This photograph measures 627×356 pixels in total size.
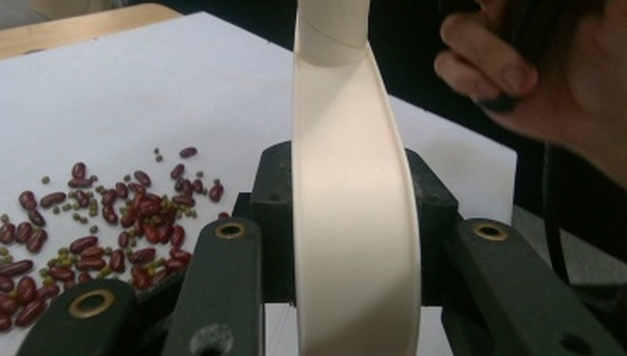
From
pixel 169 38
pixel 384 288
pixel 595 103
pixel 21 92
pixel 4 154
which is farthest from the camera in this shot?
pixel 169 38

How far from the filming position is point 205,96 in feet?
1.287

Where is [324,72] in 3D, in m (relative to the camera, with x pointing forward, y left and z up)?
(0.100, -0.003, 0.029)

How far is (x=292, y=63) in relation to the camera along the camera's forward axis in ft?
1.684

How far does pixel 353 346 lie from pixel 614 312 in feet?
0.151

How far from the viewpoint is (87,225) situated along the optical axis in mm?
238

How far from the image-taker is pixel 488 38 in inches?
7.65

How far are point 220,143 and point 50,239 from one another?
15.5 centimetres

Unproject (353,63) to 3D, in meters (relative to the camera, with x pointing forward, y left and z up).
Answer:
(0.103, -0.011, 0.032)

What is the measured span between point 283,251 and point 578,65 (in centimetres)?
18.8

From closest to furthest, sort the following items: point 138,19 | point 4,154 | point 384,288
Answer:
point 384,288, point 4,154, point 138,19

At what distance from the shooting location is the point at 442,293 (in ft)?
0.276

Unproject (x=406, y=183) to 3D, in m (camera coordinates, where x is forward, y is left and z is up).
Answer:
(0.078, -0.019, -0.001)

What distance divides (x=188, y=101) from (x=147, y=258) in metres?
0.197

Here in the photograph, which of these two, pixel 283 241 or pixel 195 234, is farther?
pixel 195 234

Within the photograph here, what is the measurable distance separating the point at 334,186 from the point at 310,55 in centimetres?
4.3

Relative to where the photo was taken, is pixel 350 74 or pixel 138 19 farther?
pixel 138 19

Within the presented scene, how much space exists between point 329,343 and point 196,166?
258 millimetres

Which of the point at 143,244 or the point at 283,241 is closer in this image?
the point at 283,241

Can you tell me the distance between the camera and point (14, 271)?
0.201m

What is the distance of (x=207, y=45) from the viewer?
488 millimetres

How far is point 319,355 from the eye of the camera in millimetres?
75

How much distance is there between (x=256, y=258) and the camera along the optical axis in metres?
0.067
